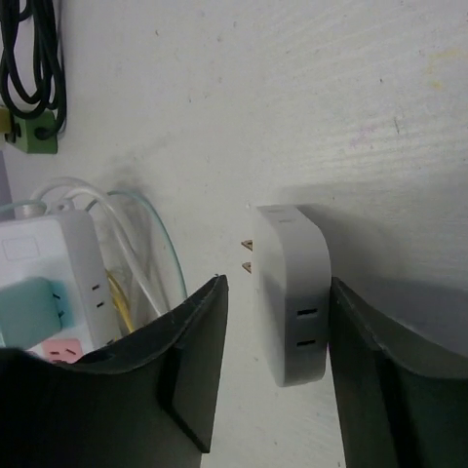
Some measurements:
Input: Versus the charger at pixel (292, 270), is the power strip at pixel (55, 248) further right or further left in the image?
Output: Left.
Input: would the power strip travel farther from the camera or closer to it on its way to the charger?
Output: Closer.
